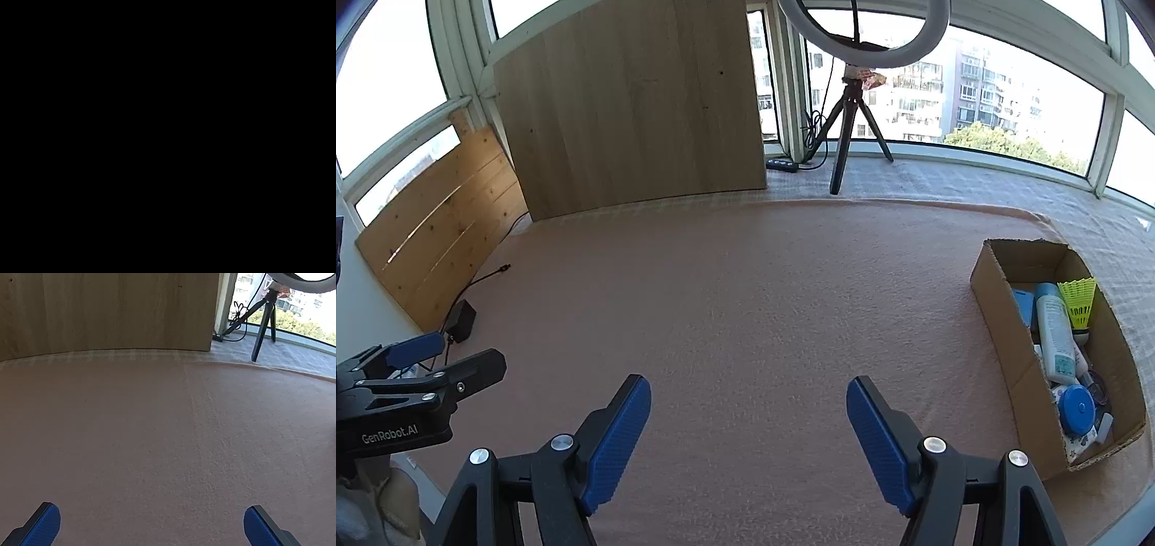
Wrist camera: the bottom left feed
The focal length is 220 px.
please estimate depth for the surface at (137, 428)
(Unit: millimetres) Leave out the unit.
340
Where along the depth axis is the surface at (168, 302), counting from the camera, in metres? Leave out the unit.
0.454
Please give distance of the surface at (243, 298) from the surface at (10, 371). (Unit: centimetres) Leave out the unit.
63.1
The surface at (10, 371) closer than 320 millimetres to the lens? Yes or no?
No
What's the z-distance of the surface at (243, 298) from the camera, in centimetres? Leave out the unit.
55.0
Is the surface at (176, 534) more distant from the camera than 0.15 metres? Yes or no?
Yes
